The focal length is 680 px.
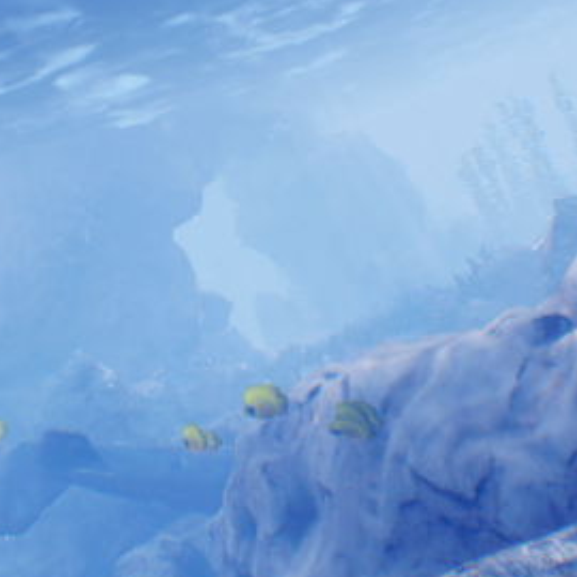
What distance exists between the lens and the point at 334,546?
945cm

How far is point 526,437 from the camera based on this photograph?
8.05 meters

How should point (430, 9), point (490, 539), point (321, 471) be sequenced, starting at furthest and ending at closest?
point (430, 9) → point (321, 471) → point (490, 539)

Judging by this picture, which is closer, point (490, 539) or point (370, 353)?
point (490, 539)

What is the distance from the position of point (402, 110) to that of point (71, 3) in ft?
194

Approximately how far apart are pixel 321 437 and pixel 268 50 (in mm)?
18063

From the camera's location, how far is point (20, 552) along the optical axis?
53.3 ft

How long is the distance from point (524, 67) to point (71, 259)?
63640 mm

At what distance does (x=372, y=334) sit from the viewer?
82.0 feet

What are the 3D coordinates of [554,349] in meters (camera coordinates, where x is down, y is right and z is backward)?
(0.57, 2.97, -8.58)

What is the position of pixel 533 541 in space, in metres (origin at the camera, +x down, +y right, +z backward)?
(1.86, 1.84, -6.16)

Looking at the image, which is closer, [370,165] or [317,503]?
[317,503]

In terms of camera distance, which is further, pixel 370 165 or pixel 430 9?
pixel 370 165

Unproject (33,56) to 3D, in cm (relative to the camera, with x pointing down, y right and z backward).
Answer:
(-590, -652, -1598)

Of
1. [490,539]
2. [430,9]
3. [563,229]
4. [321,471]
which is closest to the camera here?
[490,539]

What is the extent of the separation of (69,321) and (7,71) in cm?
1074

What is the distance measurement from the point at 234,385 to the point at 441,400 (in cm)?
1452

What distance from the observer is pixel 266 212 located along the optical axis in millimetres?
40067

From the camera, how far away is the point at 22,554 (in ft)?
53.1

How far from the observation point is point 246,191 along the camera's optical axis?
4075 centimetres

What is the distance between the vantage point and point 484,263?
23.3 m

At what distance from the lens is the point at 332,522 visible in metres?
9.70

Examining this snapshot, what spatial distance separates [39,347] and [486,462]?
18.8 metres
